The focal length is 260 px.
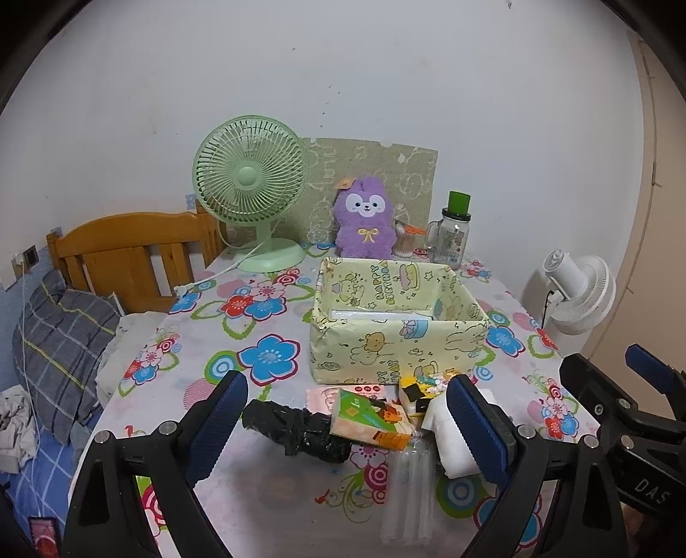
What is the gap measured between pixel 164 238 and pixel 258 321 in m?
0.50

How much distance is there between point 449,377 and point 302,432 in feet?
0.56

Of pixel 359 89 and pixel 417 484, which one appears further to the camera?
pixel 359 89

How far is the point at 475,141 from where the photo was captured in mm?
560

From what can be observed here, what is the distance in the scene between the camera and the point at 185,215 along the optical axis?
596mm

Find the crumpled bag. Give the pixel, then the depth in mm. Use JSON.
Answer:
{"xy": [296, 429], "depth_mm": 220}

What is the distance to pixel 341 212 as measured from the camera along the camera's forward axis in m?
0.58

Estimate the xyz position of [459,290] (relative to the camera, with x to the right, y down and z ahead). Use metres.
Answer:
(0.154, -0.013, 0.336)

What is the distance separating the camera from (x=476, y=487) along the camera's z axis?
187 millimetres

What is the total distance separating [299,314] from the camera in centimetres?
42.3

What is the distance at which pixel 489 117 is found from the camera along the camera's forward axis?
51.8 centimetres

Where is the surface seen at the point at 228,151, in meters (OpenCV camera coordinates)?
(-0.206, -0.260, 0.374)

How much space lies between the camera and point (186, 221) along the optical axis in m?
0.61

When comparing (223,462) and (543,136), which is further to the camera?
(543,136)

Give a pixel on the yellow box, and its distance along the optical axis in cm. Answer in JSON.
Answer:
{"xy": [386, 343], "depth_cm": 26.1}

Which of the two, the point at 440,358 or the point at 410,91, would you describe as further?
the point at 410,91

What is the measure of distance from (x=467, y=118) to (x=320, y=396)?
73.3cm

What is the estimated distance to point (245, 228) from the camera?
67.6cm

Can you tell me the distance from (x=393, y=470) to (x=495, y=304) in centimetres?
40.8

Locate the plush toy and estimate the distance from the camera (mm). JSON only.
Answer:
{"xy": [365, 221], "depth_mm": 565}
